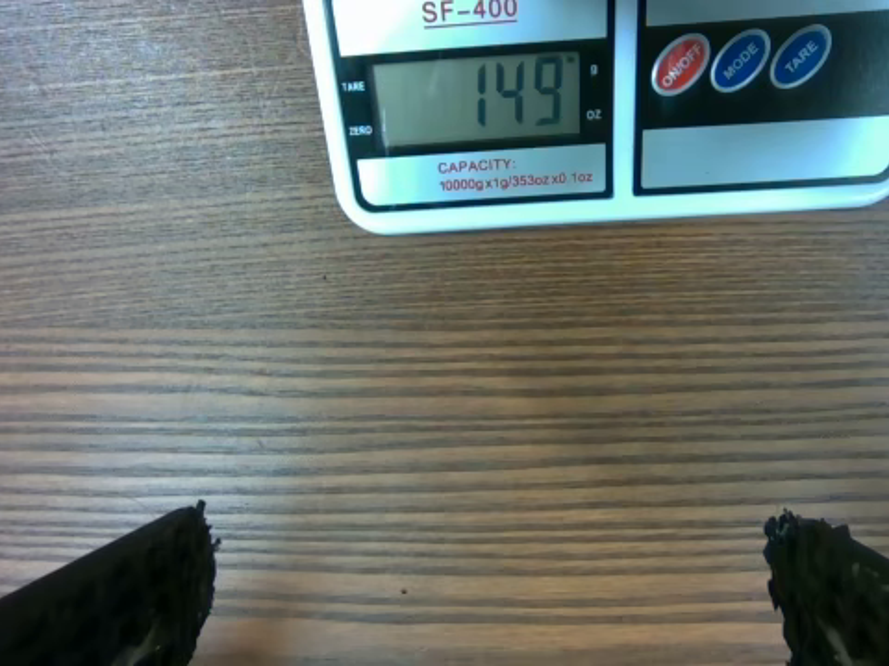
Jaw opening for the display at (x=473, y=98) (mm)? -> 19 millimetres
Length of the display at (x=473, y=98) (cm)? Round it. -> 5 centimetres
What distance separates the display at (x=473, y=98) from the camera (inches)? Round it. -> 6 inches
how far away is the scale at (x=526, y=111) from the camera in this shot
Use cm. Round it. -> 15 centimetres
